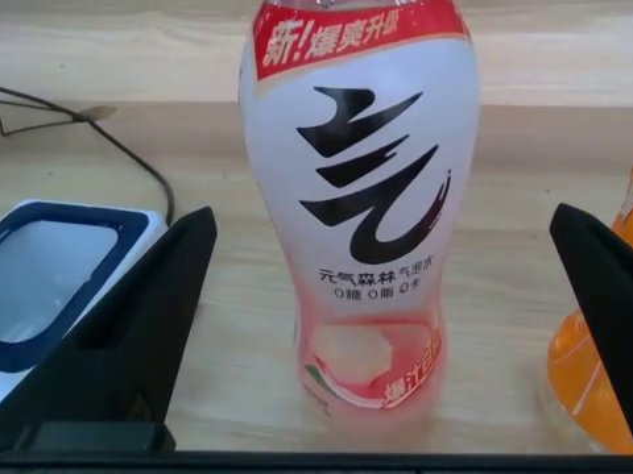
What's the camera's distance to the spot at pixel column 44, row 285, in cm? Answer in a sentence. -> The distance between the lens and the spot at pixel column 44, row 285 is 21.5cm.
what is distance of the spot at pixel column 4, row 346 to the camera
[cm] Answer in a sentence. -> The spot at pixel column 4, row 346 has a depth from the camera of 18.7cm.
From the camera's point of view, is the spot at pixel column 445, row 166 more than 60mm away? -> Yep.
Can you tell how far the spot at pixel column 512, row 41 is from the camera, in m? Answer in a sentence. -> The spot at pixel column 512, row 41 sits 0.393m from the camera.
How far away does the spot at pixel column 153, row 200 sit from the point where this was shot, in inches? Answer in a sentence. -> The distance between the lens and the spot at pixel column 153, row 200 is 15.0in.
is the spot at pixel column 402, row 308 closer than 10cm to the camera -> Nope.
